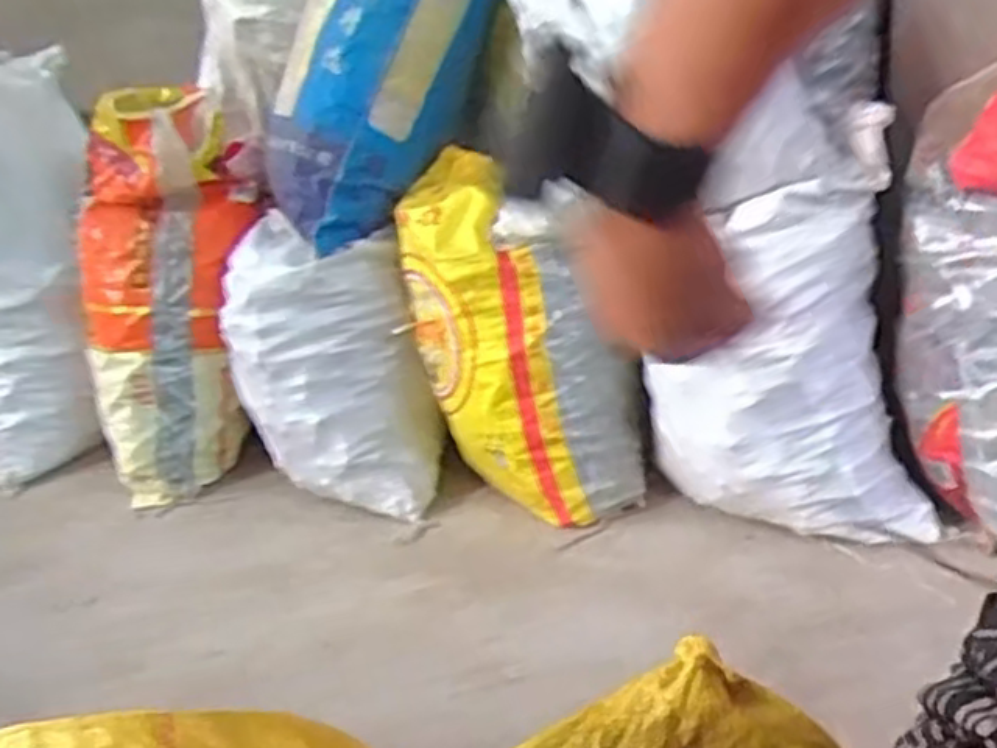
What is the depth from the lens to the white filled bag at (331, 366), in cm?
132.4
